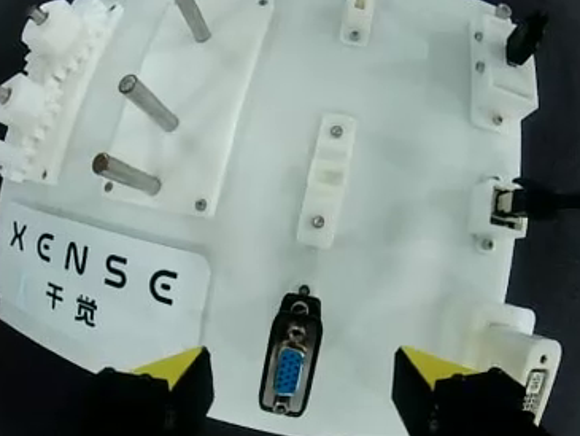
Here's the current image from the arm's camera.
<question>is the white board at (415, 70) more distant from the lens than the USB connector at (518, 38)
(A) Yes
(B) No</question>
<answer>(A) Yes</answer>
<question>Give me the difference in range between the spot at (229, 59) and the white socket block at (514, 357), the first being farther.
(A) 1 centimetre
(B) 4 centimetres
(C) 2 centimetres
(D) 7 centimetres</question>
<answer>(D) 7 centimetres</answer>
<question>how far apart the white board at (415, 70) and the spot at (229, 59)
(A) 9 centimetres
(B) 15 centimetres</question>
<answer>(A) 9 centimetres</answer>
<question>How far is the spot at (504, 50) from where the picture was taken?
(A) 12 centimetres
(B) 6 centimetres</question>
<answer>(A) 12 centimetres</answer>
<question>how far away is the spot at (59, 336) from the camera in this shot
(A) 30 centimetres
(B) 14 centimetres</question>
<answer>(B) 14 centimetres</answer>
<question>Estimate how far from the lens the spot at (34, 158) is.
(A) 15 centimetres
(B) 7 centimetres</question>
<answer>(A) 15 centimetres</answer>
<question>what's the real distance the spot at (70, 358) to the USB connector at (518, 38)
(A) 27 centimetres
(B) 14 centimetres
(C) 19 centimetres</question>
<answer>(A) 27 centimetres</answer>
